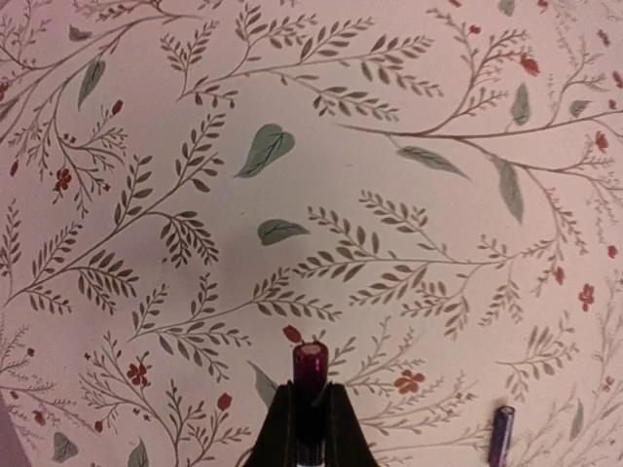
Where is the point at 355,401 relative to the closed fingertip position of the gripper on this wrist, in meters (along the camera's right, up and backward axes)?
(0.023, -0.032, -0.053)

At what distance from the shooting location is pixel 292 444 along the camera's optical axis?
6.7 centimetres

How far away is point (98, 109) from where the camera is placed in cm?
15.0

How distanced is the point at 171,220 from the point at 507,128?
182mm

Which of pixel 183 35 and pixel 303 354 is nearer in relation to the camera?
pixel 303 354

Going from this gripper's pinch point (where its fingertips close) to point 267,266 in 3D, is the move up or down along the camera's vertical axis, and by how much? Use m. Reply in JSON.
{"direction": "up", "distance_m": 0.035}

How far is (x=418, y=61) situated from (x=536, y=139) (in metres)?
0.082

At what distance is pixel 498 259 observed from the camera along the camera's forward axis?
15.2 cm

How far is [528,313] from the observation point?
5.96 inches

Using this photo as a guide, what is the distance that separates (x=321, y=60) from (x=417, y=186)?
79 mm

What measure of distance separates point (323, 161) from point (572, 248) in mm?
155

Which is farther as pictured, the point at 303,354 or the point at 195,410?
the point at 195,410

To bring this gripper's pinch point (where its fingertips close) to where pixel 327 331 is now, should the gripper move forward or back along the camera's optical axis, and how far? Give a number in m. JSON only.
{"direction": "forward", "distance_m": 0.055}

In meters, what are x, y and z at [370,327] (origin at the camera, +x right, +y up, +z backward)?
(0.029, -0.046, -0.149)

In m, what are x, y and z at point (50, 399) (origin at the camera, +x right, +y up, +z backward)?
(-0.157, -0.103, -0.141)

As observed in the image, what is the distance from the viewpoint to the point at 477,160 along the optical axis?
15.4 centimetres

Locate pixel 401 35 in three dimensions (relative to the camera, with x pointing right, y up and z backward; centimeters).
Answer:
(5.1, 10.6, -15.6)

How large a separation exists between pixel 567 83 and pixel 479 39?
71 millimetres

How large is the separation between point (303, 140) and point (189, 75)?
70 mm

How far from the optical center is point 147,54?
0.497 ft

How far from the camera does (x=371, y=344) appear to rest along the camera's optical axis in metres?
0.148

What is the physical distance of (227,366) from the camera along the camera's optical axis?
146mm

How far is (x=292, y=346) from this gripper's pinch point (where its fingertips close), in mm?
54

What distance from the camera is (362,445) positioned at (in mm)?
62
